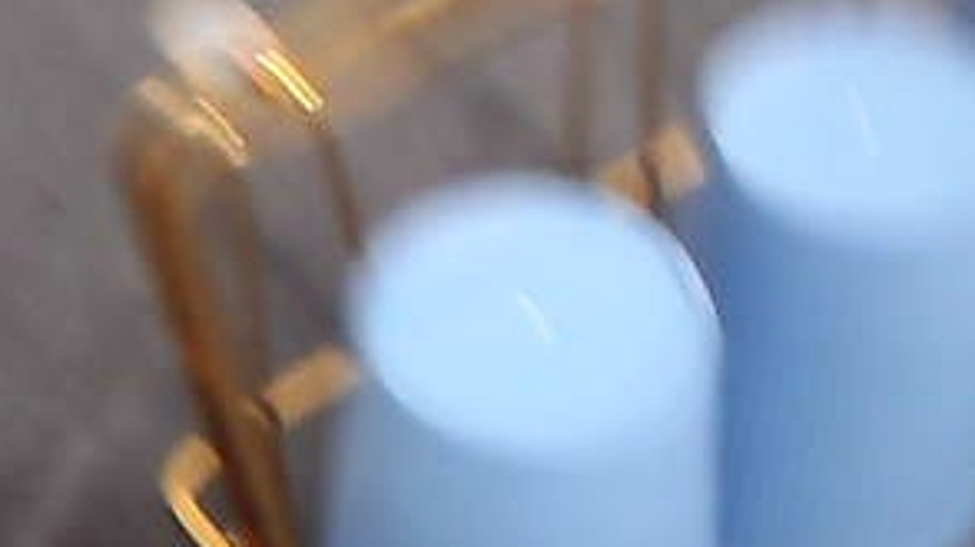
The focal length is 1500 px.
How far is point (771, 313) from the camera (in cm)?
26.7
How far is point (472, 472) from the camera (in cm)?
22.6
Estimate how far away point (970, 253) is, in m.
0.262
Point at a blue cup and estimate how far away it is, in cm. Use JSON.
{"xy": [528, 422], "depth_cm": 22.4}
